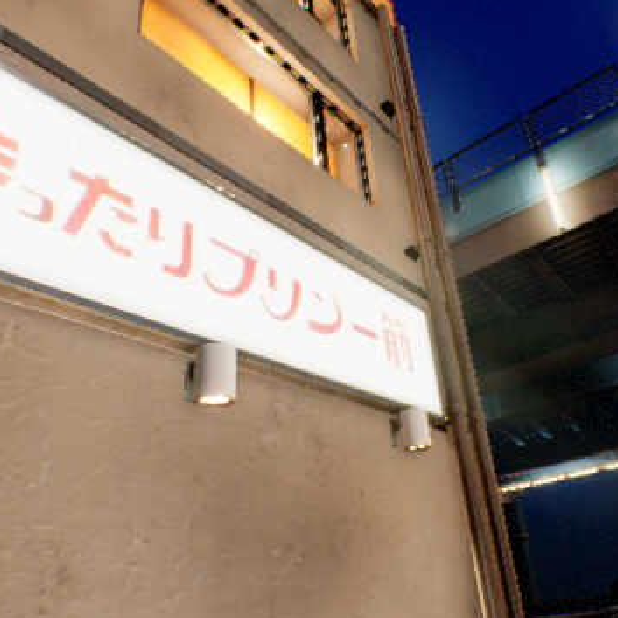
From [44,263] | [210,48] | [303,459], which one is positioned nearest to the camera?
[44,263]

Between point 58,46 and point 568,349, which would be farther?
point 568,349

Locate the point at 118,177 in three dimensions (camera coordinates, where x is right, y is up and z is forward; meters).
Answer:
(-1.33, 0.93, 4.22)

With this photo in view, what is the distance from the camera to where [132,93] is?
5008 mm

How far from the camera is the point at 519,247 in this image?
13.7m

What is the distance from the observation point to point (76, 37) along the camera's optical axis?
4.77 meters

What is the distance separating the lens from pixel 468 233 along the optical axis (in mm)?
14941

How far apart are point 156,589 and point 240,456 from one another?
1.12 metres

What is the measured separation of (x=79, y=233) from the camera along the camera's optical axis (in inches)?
150

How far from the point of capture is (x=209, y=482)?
13.4ft

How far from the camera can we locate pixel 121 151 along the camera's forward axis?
4.34 metres

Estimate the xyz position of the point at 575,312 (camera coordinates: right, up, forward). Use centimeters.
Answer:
(785, -11, 1561)

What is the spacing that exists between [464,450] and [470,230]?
968 centimetres

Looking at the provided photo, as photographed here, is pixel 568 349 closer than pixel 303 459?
No

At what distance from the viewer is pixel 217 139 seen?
5.67 meters

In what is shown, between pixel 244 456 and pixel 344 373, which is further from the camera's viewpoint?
pixel 344 373

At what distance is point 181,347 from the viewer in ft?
13.9

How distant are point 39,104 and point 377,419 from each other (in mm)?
4067

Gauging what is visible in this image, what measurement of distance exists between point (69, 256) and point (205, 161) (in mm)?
2069

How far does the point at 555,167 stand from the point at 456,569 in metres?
11.1

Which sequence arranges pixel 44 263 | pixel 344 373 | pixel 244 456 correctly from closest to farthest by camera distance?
pixel 44 263 → pixel 244 456 → pixel 344 373

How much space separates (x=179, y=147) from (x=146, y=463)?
9.23 ft

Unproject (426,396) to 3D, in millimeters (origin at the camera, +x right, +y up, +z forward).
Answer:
(1401, -1032, 6426)
